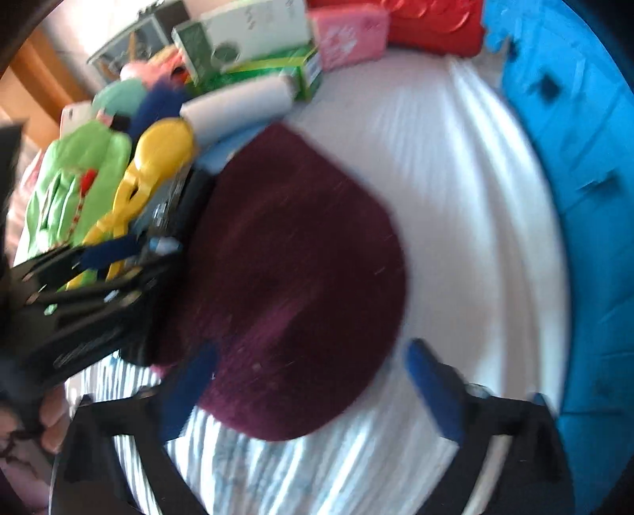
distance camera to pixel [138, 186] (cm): 15.9
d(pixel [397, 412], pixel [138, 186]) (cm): 25.6
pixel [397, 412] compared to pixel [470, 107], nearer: pixel [397, 412]
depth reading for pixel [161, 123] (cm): 15.0
